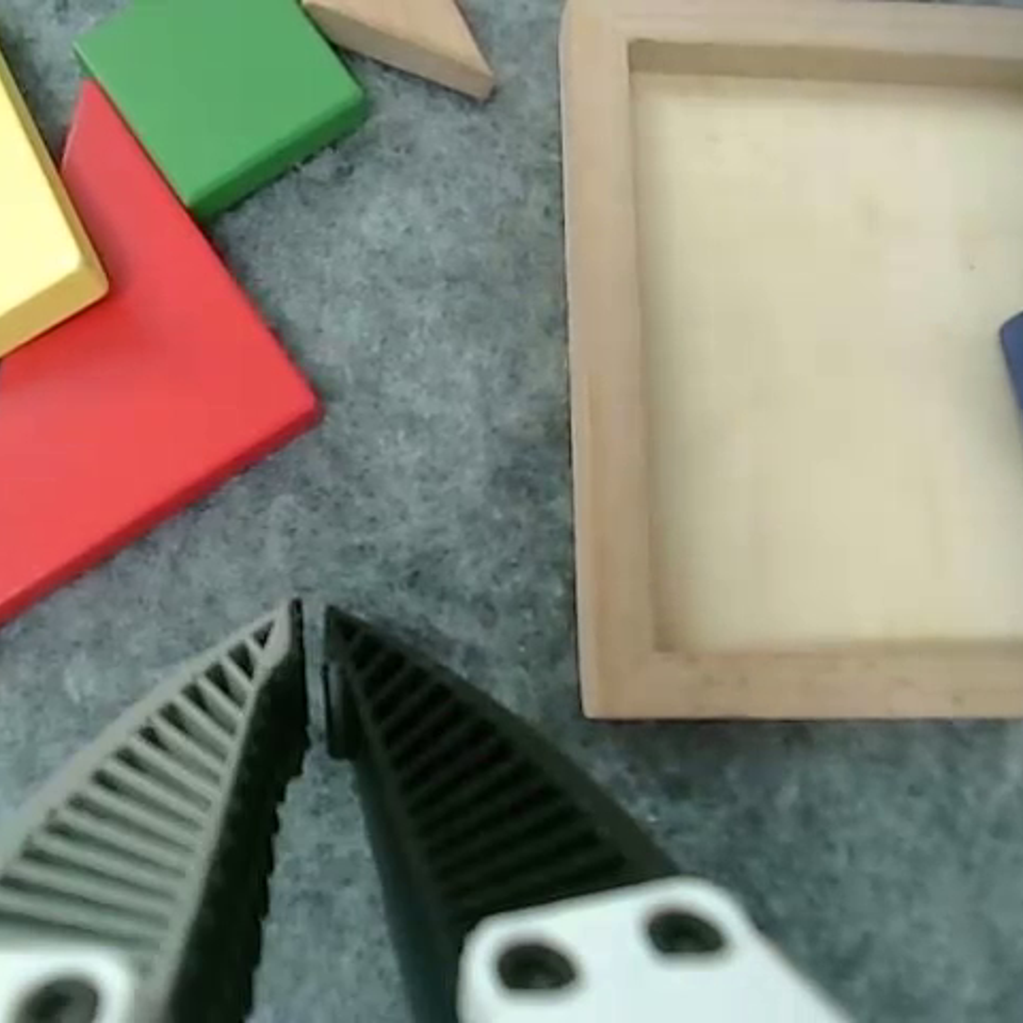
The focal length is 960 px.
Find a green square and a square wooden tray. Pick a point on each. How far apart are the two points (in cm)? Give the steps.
Green square: pixel (216, 86), depth ≈ 15.6 cm
Square wooden tray: pixel (789, 365), depth ≈ 16.2 cm
Gap across the image ≈ 10.5 cm
Depth gap = 16.2 − 15.6 = 0.6 cm
Straight-line distance = √(gap across the image² + depth gap²) = √(10.5² + 0.6²) = 10.5 cm
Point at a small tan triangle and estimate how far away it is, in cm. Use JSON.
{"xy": [410, 41], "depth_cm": 16.6}
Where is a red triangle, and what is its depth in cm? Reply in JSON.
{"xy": [120, 403], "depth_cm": 14.6}
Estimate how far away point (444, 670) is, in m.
0.119
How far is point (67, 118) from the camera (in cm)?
16.4
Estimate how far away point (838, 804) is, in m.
0.148
